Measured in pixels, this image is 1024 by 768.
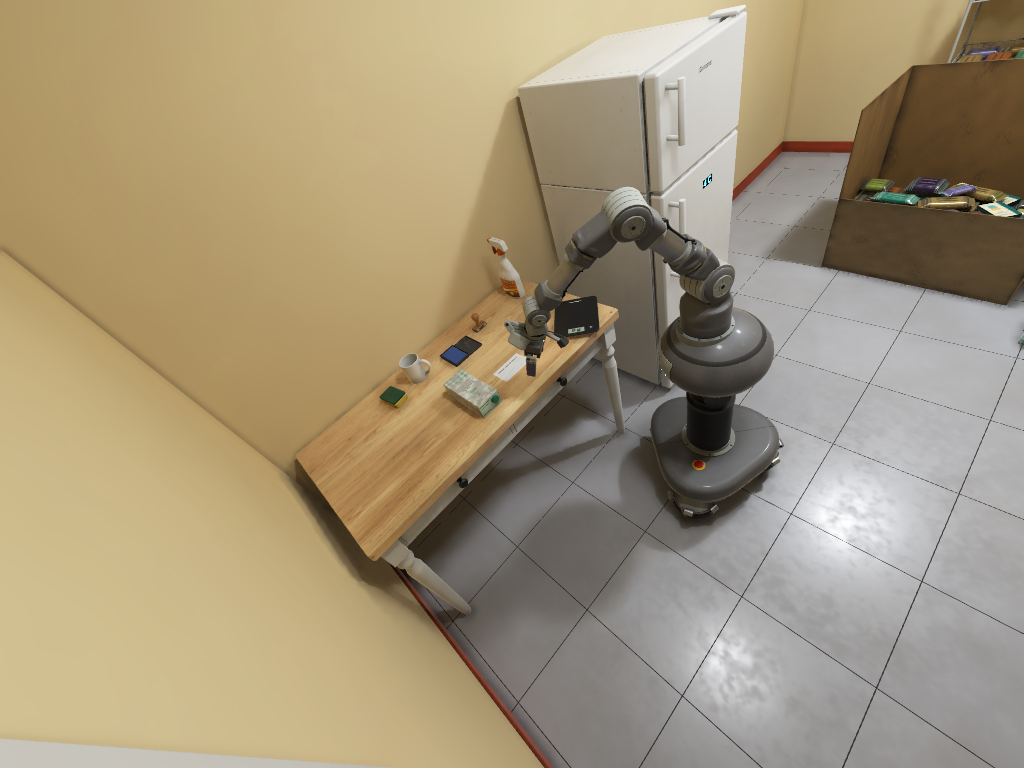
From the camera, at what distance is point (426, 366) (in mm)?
1706

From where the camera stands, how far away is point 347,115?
1.293m

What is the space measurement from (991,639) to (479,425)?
5.557 ft

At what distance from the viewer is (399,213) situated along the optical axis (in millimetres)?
1520

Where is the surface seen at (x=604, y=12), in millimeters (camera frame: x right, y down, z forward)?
(397, -1595, 1804)

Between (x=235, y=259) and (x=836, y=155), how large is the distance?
4.200 meters

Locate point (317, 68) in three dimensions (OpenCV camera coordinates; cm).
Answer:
(-55.5, -90.0, 119.9)

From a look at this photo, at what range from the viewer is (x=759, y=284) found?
2.586m

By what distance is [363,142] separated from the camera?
1.352 metres

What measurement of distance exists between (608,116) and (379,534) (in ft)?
5.041

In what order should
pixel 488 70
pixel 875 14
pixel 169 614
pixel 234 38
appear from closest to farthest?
pixel 169 614 → pixel 234 38 → pixel 488 70 → pixel 875 14

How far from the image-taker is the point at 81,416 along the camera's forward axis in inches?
25.10

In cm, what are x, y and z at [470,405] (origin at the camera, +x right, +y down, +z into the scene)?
(-14.1, 7.3, 142.7)

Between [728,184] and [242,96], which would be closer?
[242,96]

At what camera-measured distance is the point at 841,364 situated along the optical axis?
80.78 inches

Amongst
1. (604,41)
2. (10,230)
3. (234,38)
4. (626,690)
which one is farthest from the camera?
(604,41)

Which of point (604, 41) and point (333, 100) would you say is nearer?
point (333, 100)

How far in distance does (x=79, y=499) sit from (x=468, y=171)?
154.7 centimetres

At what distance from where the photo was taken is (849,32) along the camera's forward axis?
285.9 cm

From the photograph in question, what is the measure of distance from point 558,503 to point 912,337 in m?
1.897

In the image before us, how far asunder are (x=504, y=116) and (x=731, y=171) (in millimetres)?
971

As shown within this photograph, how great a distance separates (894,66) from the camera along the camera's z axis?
9.248 feet

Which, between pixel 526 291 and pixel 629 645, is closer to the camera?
pixel 629 645
